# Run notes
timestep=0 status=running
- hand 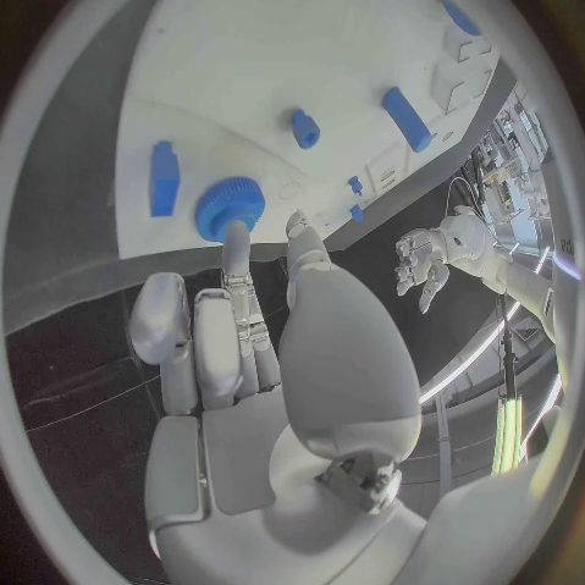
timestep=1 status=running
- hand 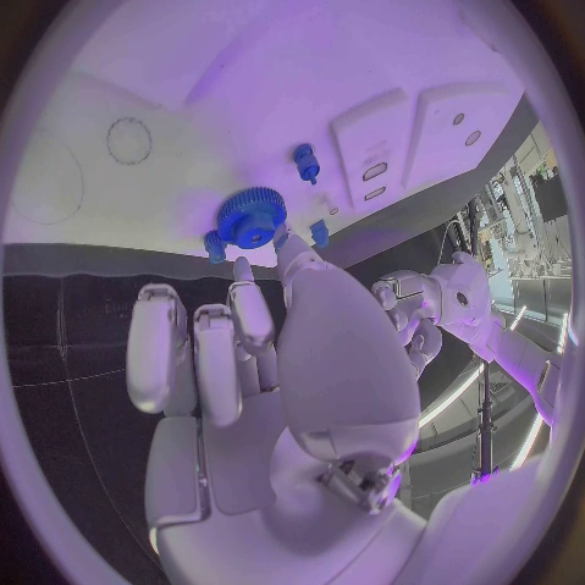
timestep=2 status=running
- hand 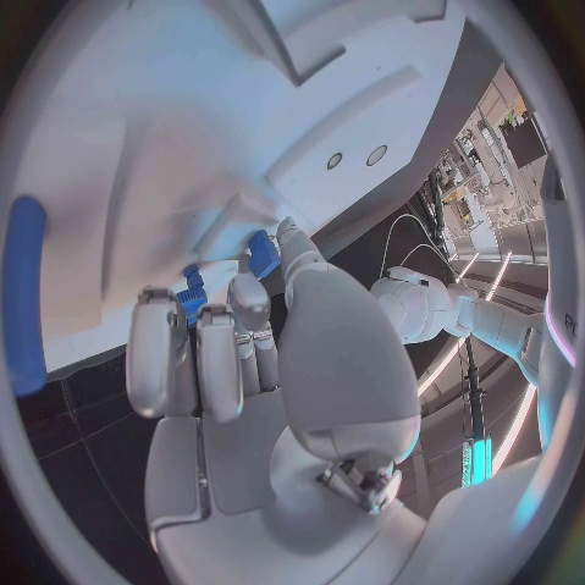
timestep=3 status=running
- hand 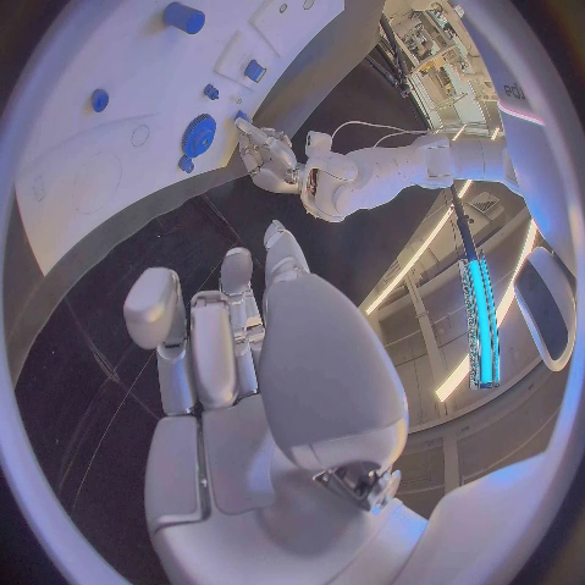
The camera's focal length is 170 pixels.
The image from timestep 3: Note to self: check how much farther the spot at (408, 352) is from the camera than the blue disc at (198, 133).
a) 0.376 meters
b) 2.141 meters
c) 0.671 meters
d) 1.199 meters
b)
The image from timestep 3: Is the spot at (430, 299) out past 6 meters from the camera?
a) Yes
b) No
b)
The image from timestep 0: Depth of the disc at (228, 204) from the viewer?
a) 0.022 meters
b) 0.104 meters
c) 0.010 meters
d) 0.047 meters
b)
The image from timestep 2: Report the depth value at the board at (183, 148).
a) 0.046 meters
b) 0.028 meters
a)
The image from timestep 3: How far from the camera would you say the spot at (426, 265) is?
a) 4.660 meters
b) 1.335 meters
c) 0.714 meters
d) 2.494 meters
d)
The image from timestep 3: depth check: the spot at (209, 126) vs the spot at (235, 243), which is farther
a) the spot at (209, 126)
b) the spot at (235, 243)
b)
